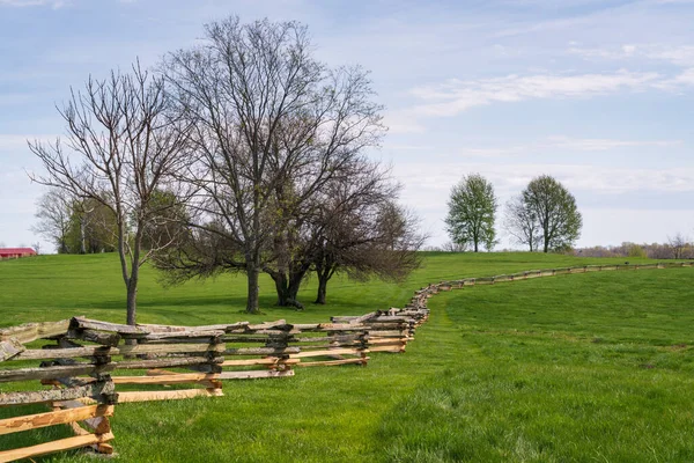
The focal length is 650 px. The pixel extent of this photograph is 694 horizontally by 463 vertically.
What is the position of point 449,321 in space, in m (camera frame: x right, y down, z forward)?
(5.24, 4.59, 33.03)

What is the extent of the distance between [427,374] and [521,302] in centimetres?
3164

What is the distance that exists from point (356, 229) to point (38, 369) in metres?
31.6

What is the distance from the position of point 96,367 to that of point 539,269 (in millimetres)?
64367

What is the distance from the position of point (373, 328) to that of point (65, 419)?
11.6 m

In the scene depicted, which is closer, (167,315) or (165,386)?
(165,386)

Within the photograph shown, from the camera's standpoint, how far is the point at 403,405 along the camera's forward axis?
848cm

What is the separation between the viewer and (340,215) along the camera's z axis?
37.0 m

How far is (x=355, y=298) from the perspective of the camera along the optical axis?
46594 millimetres

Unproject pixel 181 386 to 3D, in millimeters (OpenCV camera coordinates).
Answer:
(-2939, 2734, 11422)

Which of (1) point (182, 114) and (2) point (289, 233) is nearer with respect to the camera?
(1) point (182, 114)

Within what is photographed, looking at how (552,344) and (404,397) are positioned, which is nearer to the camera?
(404,397)

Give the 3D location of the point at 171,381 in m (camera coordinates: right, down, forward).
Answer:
(-2.72, 2.32, 10.01)

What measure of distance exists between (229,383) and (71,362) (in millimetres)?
3367

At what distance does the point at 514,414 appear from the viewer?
7758mm

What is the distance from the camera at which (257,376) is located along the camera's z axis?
12367 millimetres

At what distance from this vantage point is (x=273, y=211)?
112ft

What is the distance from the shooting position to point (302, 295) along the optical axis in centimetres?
4794

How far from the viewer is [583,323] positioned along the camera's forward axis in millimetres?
31844

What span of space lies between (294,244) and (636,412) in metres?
29.4

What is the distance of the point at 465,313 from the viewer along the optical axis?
123 ft

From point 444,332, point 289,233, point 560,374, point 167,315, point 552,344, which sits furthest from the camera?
point 289,233

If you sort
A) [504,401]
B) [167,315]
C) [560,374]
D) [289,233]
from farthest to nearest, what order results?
[289,233], [167,315], [560,374], [504,401]
